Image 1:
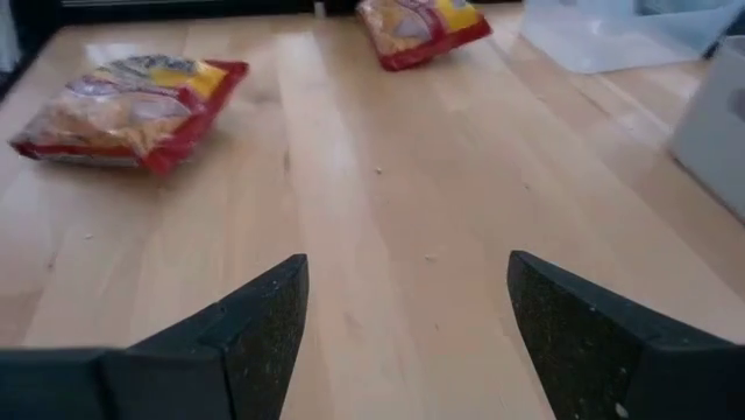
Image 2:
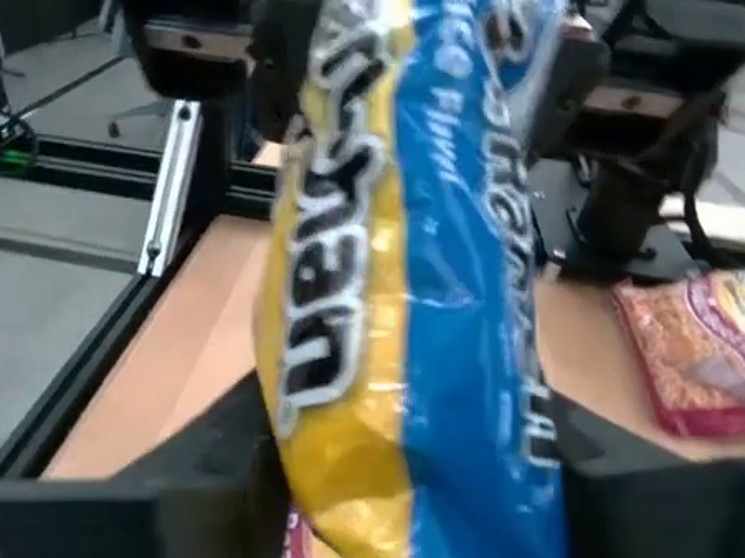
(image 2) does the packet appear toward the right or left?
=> Right
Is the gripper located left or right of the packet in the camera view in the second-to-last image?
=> Right
